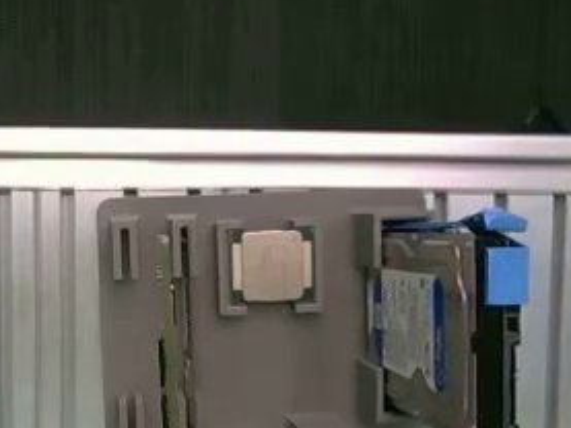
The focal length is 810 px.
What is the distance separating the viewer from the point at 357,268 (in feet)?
1.714

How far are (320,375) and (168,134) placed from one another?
0.179 metres

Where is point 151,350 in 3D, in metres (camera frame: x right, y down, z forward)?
(-0.082, 0.085, 0.492)

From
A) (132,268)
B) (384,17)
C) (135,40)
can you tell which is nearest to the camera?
(132,268)

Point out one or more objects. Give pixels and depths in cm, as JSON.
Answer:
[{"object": "grey parts fixture", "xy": [314, 404], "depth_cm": 51.5}]

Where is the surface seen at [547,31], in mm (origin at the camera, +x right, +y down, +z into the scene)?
(430, -302, 1482)

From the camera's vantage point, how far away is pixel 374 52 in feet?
4.627

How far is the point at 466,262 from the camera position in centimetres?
38.7

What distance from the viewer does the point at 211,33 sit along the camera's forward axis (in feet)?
4.424

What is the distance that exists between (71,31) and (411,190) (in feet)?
2.992

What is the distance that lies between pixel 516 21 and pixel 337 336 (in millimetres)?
1087

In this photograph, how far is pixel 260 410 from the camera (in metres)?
0.507

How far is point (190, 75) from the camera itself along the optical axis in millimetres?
1337

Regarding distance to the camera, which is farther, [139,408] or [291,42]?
[291,42]

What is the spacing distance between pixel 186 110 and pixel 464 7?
498 millimetres

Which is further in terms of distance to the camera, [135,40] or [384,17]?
[384,17]

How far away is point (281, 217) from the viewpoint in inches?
20.21

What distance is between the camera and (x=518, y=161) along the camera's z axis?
1.832ft
